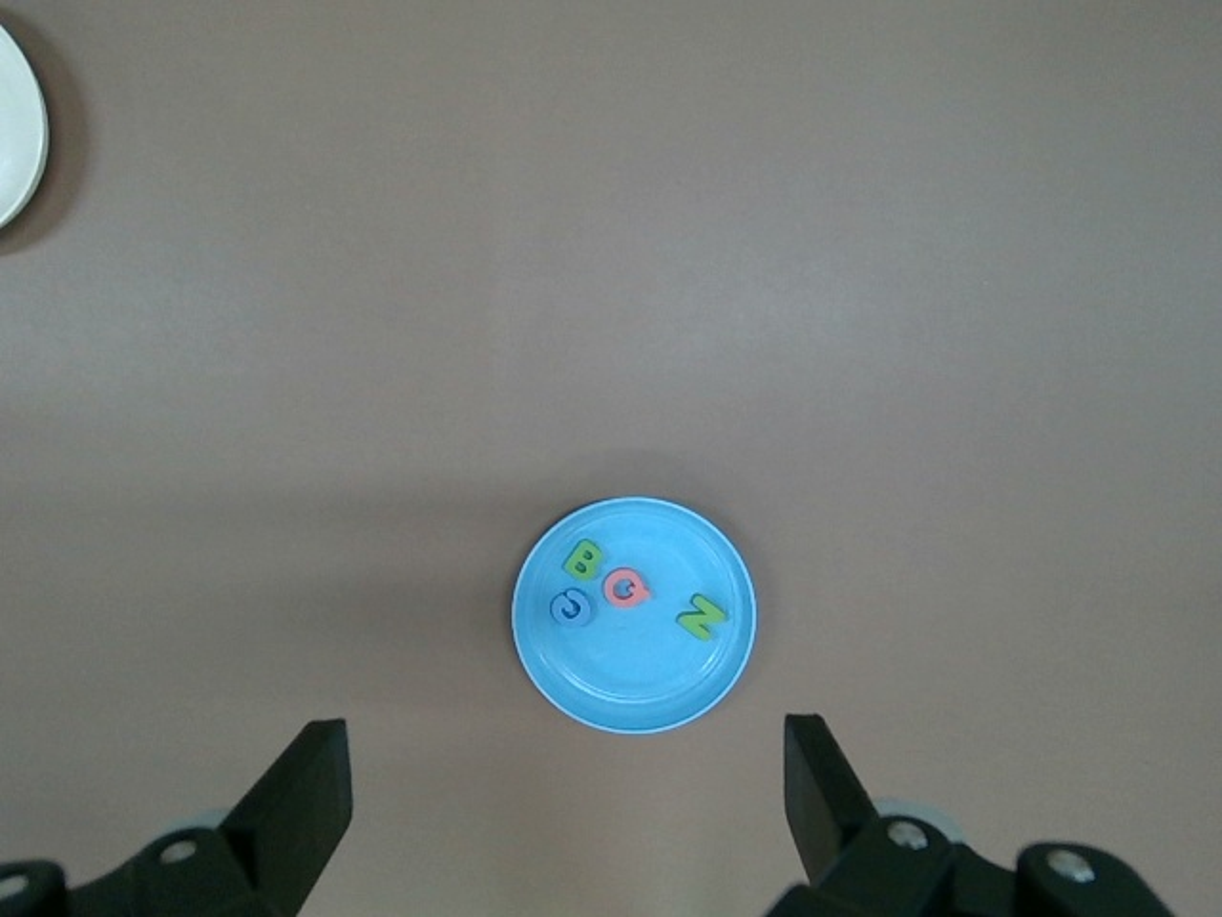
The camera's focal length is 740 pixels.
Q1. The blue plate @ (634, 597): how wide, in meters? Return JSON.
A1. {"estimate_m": 0.197}

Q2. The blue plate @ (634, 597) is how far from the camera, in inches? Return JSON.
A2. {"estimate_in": 24.0}

